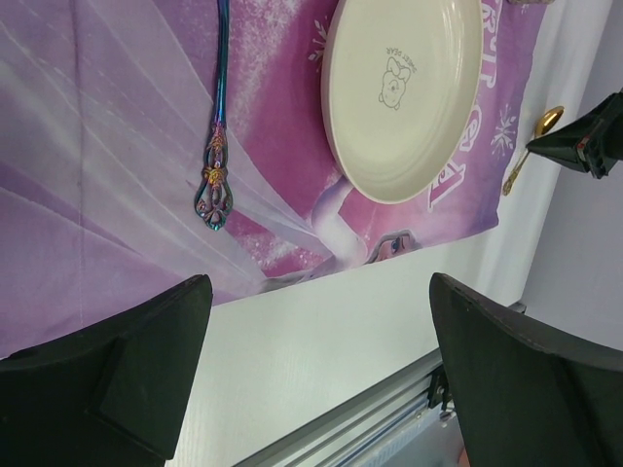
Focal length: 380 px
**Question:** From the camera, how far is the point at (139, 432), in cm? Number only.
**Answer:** 9.2

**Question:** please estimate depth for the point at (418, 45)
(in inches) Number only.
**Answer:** 12.4

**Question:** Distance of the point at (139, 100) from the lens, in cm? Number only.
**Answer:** 18.7

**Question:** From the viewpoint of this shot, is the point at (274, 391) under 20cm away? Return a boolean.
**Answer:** False

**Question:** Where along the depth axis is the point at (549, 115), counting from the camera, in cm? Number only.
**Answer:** 57.2

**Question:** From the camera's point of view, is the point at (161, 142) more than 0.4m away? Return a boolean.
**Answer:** False

